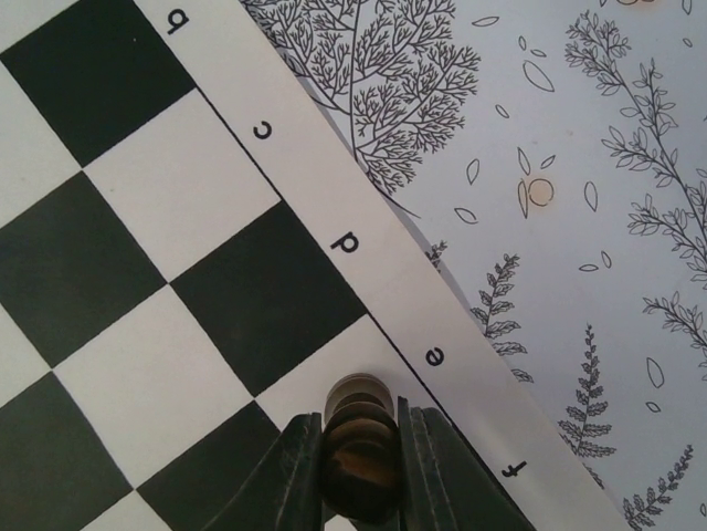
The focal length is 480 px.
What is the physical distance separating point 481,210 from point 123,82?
0.329 ft

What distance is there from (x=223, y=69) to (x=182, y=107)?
15mm

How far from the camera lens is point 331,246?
0.124 m

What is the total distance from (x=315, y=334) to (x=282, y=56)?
0.075 meters

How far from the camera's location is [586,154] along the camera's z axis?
12.9 centimetres

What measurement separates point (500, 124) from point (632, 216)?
0.044 m

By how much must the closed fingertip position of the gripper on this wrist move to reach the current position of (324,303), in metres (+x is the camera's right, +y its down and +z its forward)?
(-0.010, -0.025, 0.028)

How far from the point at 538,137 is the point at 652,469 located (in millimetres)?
95

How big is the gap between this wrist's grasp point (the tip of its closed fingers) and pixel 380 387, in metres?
0.023

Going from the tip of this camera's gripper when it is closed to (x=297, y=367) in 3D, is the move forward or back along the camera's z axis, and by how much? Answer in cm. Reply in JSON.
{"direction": "forward", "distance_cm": 2.7}

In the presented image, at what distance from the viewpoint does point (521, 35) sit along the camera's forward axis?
0.130 metres

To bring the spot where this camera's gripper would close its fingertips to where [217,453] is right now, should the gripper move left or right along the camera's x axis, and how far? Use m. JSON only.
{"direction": "left", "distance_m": 0.038}

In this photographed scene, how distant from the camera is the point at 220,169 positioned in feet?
0.408

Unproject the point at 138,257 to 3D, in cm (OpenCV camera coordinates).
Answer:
(-5.5, -0.2, 12.3)

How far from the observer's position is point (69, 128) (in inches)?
4.86

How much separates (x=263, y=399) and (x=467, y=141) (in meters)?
0.087

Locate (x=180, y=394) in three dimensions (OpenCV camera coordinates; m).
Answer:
(-0.044, 0.033, 0.121)

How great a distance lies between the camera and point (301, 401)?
12.2 centimetres

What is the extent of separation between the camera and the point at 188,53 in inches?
4.93

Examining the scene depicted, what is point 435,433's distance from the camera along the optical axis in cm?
7.7

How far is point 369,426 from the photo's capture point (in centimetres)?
8.2

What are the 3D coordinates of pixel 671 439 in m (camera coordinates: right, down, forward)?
(0.086, 0.047, 0.126)
